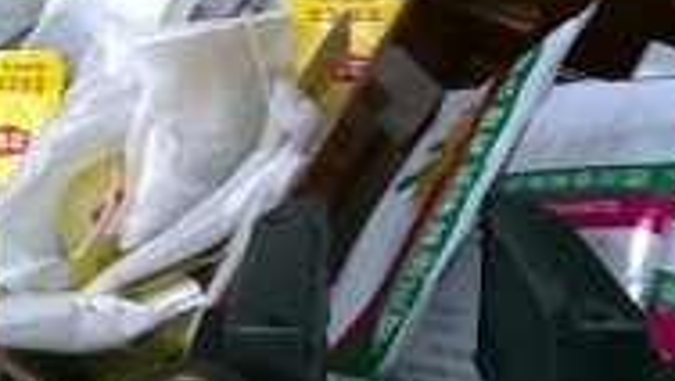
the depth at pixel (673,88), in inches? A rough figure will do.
6 inches

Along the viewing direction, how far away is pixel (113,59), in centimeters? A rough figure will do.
15 centimeters

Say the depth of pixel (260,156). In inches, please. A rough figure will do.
6 inches

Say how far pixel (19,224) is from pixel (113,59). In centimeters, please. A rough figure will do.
4 centimeters

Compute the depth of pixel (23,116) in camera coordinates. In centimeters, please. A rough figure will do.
16 centimeters

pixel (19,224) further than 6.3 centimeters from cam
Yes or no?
yes

